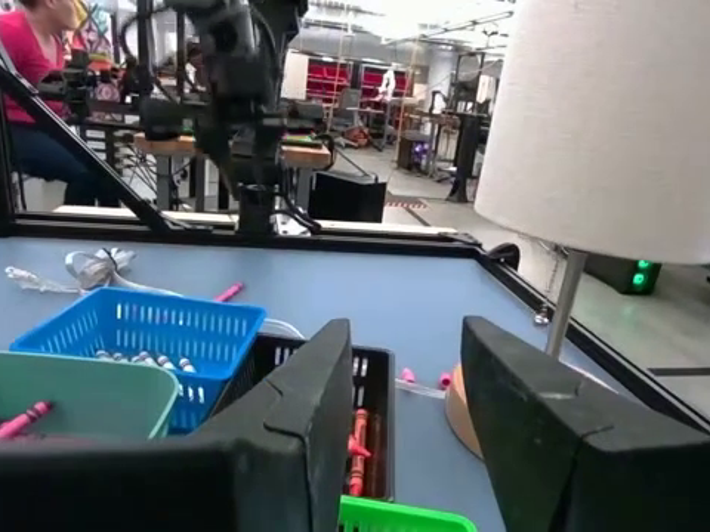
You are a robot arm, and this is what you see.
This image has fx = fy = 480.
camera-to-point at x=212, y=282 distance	62.1 centimeters
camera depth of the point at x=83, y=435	32.4 centimeters
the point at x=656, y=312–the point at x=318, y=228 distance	263.2 centimeters
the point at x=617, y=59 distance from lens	27.8 centimeters
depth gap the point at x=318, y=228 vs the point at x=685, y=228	57.3 centimeters
